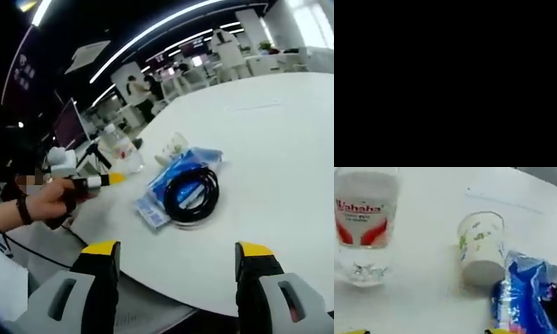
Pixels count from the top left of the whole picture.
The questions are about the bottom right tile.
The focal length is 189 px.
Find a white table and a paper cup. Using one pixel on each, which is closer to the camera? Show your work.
White table: at (430, 330), depth ≈ 17.9 cm
Paper cup: at (481, 247), depth ≈ 21.3 cm
Depths: 17.9 < 21.3
Closer: white table
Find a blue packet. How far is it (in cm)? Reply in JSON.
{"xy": [524, 299], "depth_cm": 20.2}
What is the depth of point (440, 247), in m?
0.28
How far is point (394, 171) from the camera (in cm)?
13.3
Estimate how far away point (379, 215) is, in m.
0.14
